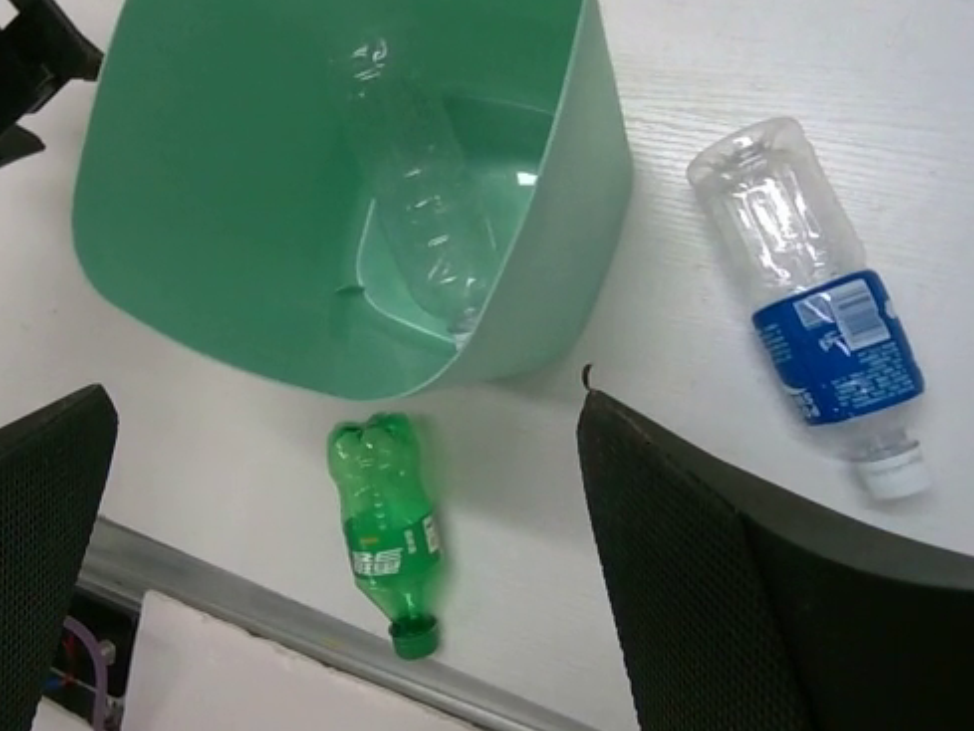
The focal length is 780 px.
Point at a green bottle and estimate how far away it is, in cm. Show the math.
Location: (373, 457)
Edge pixels: (367, 423), (419, 659)
Apparent span = √((419 − 367)² + (659 − 423)²) = 242 px
Physical span ≈ 16.2 cm
Depth = focal length × physical span / apparent span = 780 × 16.2 / 242 = 52.2 cm
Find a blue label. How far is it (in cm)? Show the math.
Location: (835, 341)
Edge pixels: (812, 289), (864, 412)
Apparent span = √((864 − 812)² + (412 − 289)²) = 134 px
Physical span ≈ 6.7 cm
Depth = focal length × physical span / apparent span = 780 × 6.7 / 134 = 39.0 cm
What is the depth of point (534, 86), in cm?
48.2
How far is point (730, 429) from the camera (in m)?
0.468
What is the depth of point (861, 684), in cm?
6.2
